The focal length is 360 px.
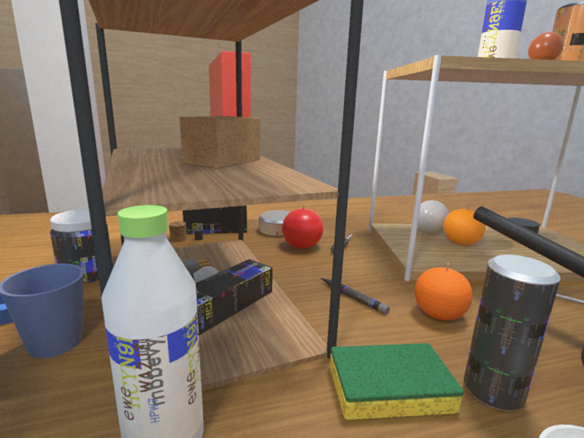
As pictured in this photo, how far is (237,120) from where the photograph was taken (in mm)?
446

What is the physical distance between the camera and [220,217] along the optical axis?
73.8cm

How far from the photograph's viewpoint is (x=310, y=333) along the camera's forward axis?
1.378 feet

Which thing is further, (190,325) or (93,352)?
(93,352)

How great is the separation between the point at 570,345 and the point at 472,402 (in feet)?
0.595

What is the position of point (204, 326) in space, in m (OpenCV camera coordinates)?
(-0.100, 0.122, 0.413)

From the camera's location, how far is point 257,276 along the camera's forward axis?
47.4 centimetres

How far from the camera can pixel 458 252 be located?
64.7 cm

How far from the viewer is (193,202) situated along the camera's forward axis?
28.6 centimetres

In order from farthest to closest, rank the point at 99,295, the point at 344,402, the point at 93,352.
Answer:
the point at 99,295 → the point at 93,352 → the point at 344,402

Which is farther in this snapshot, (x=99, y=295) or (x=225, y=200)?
(x=99, y=295)

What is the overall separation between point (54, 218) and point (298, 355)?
39.2 cm

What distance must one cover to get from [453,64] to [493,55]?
0.205m

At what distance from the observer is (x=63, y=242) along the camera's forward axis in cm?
50.3

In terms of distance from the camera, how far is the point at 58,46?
3.839 feet

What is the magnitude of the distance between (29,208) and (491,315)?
2.747 metres

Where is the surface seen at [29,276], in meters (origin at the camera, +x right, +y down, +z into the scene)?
(-0.286, 0.063, 0.396)
